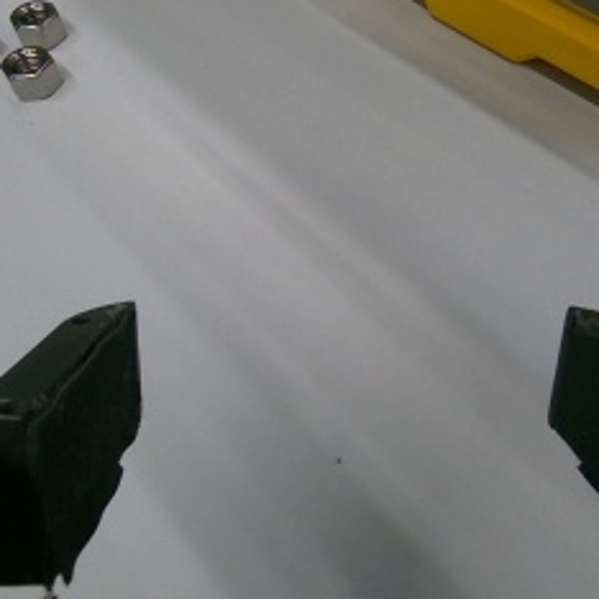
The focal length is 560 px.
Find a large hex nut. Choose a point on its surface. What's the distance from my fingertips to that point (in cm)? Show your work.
Where the fingertips would meet: at (334, 334), depth ~ 11.2 cm
Large hex nut: at (29, 67), depth ~ 24.4 cm
Forward = object depth - fingertip depth = 24.4 - 11.2 = 13.2 cm
Right of the fingertips ~ -12.4 cm
Down from the fingertips ~ -10.8 cm
Total distance = sqrt(forward**2 + right**2 + down**2) = sqrt(13.2**2 + (-12.4)**2 + (-10.8)**2) = 21.1 cm
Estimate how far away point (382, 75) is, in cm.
24.3
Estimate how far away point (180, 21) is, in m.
0.269
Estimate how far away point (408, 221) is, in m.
0.202
